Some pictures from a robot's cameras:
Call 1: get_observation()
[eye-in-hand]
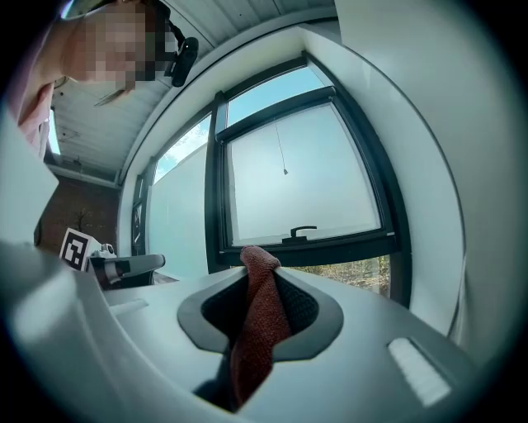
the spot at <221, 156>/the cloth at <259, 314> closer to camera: The cloth at <259, 314>
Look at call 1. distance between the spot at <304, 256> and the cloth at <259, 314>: 0.493m
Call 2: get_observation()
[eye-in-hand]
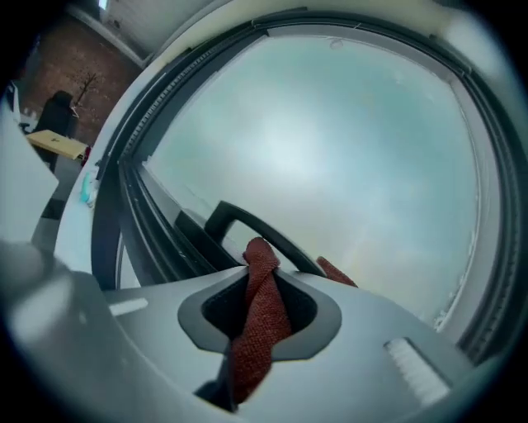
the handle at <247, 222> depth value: 0.116m
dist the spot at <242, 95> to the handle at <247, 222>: 0.275m
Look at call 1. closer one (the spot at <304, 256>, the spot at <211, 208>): The spot at <304, 256>
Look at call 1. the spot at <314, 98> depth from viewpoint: 0.570m
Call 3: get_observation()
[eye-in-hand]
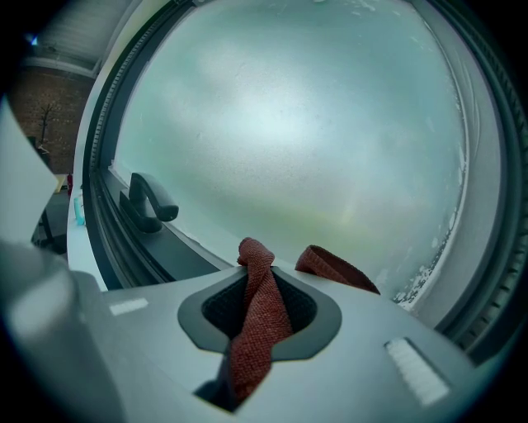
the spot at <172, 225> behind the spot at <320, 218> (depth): 0.050m
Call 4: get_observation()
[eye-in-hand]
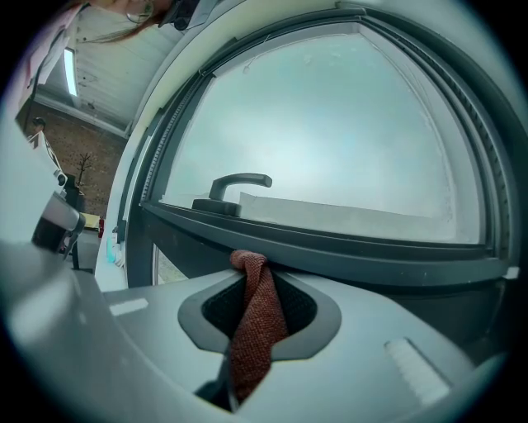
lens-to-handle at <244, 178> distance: 0.175m
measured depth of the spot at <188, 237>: 0.173m
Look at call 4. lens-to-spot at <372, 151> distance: 0.140m
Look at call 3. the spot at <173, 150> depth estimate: 0.135m
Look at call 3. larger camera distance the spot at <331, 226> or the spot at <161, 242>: The spot at <161, 242>
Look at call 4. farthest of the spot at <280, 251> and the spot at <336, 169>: The spot at <336, 169>
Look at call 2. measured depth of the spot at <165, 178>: 0.245m
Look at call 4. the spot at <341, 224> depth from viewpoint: 0.146m
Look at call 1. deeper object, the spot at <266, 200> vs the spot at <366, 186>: The spot at <266, 200>
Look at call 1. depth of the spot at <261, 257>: 0.101m
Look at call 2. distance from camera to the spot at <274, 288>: 0.087m
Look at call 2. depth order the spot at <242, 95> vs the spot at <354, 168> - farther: The spot at <242, 95>
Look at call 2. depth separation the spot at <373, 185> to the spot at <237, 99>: 0.097m
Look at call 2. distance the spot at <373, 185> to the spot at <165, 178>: 0.388m
